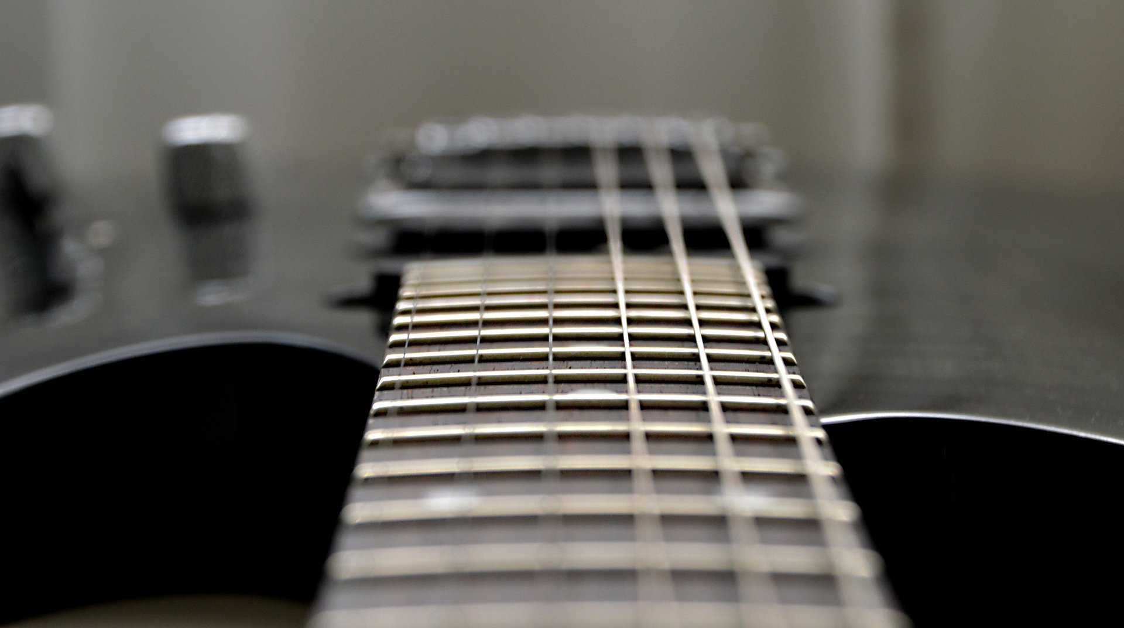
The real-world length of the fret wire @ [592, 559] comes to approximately 5 cm.
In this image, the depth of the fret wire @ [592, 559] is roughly 13 cm.
